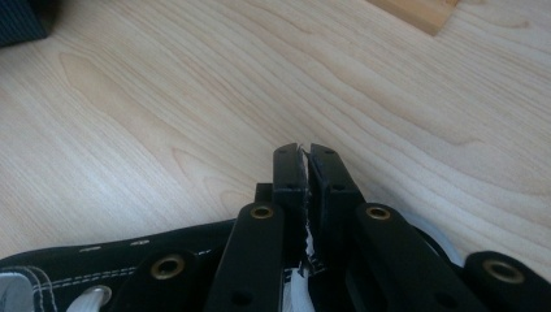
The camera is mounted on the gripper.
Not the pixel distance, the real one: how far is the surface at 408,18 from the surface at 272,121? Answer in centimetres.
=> 12.4 centimetres
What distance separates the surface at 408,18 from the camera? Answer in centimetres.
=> 20.2 centimetres
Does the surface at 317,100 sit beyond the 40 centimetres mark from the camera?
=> no
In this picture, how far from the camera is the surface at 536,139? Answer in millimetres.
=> 177 millimetres
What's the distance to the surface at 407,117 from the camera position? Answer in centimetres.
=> 18.7 centimetres
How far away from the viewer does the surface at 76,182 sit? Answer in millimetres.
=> 191 millimetres
